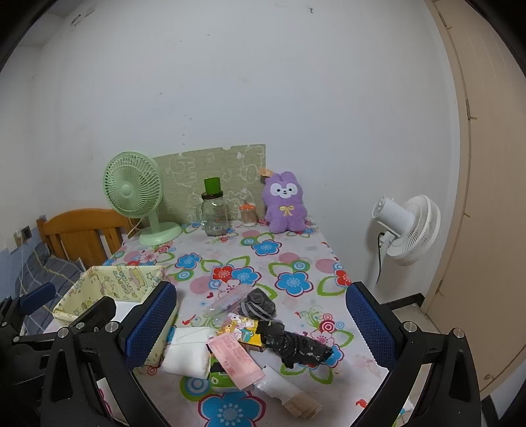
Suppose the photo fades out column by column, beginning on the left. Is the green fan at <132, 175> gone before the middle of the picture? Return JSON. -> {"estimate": "yes"}
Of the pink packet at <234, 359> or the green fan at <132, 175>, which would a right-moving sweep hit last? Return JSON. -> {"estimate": "the pink packet"}
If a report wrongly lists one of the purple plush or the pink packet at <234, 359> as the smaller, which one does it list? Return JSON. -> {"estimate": "the purple plush"}
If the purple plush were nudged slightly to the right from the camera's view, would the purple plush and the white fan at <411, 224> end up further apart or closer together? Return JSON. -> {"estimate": "closer together"}
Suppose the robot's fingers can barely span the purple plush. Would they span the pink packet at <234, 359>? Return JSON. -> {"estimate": "yes"}
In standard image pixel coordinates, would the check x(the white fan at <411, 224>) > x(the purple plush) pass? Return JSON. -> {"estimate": "yes"}
